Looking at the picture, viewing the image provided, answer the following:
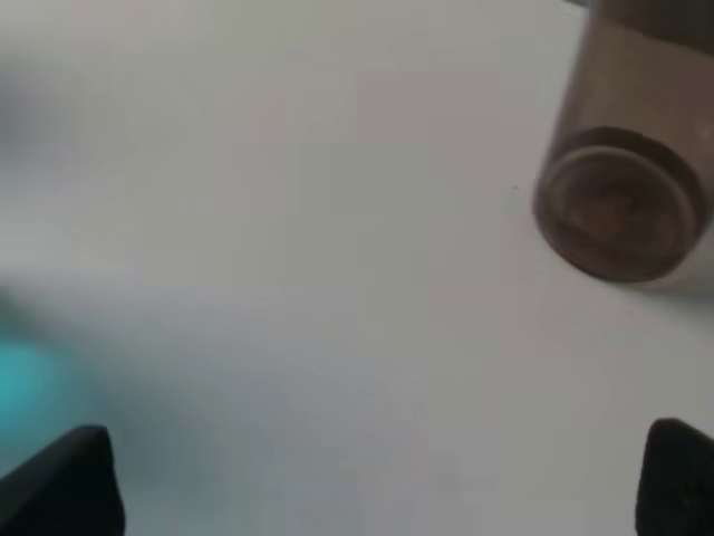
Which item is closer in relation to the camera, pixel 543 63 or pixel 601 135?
pixel 601 135

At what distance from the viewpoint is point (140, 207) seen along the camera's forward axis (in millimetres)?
266

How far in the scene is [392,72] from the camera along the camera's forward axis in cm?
31.5

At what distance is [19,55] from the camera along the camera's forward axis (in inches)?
11.98

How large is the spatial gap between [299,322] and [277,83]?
12.0 cm

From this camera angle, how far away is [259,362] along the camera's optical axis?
9.45 inches

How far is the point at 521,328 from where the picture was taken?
24.9 centimetres

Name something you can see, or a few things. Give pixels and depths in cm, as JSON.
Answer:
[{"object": "bottle", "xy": [619, 190], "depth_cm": 22.4}]

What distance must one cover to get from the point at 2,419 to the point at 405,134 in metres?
0.188

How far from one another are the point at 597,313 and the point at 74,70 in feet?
0.793

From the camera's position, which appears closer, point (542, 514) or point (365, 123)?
point (542, 514)

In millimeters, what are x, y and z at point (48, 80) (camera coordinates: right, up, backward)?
(-135, 82, -297)

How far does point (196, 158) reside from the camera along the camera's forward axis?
28.0 centimetres

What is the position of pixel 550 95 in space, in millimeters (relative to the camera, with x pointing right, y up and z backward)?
(87, 79, -312)

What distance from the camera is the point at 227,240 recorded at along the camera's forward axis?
0.855 ft

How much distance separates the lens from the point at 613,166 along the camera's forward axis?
0.718 feet

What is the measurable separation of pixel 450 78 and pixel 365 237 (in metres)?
0.097
